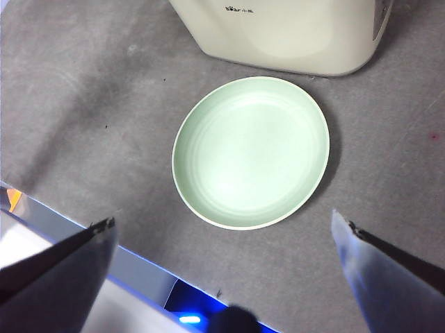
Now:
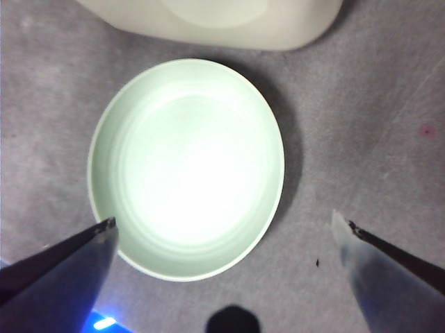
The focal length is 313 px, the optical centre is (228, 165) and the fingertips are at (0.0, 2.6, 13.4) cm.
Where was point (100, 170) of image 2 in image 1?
[180, 153]
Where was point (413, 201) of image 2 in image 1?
[423, 183]
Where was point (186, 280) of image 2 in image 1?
[241, 229]
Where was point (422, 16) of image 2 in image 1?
[431, 63]
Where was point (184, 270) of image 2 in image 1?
[239, 224]
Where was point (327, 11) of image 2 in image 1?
[367, 50]
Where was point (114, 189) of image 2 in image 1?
[188, 167]
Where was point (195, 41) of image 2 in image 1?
[266, 67]
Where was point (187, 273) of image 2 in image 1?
[241, 225]
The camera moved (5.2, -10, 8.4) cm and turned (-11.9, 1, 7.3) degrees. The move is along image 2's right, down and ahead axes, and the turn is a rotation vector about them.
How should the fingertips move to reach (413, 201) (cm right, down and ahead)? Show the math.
In image 1: (423, 183)
Lens distortion: small
With the camera's turn undone = (423, 183) rotated by (11.9, -1, -7.3) degrees = (415, 93)
Disparity in y = 93 - 201 = -108 px
Pixels from centre = 93 - 165 = -72 px
Depth = (focal length · move down - pixels from centre · move ahead) / disparity = (313 · (-10) - (-72) · 8.4) / (-108) = (-3130 - (-604.8)) / (-108) = -2525.2 / (-108) = 23.4 cm
Right of the camera = (x - centre x) · depth / focal length = (413 - 228) · 23.4 / 313 = 13.8 cm
Down from the camera = (y - centre y) · depth / focal length = (201 - 165) · 23.4 / 313 = 2.7 cm
Offset = (right, down, depth) - fingertips = (13.8, 2.7, 23.4) - (0.0, 2.6, 13.4) = (13.8, 0.1, 10.0) cm
If I closed now, would that point be between the fingertips? no
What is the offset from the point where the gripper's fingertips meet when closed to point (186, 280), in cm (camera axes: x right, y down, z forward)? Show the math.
In image 1: (241, 229)
Lens distortion: small
With the camera's turn undone = (241, 229) rotated by (11.9, -1, -7.3) degrees = (239, 162)
Disparity in y = 162 - 280 = -118 px
Pixels from centre = 162 - 165 = -3 px
Depth = (focal length · move down - pixels from centre · move ahead) / disparity = (313 · (-10) - (-3) · 8.4) / (-118) = (-3130 - (-25.2)) / (-118) = -3104.8 / (-118) = 26.3 cm
Right of the camera = (x - centre x) · depth / focal length = (186 - 228) · 26.3 / 313 = -3.5 cm
Down from the camera = (y - centre y) · depth / focal length = (280 - 165) · 26.3 / 313 = 9.7 cm
Offset = (right, down, depth) - fingertips = (-3.5, 9.7, 26.3) - (0.0, 2.6, 13.4) = (-3.5, 7.1, 12.9) cm
If I closed now, would that point be between the fingertips? no
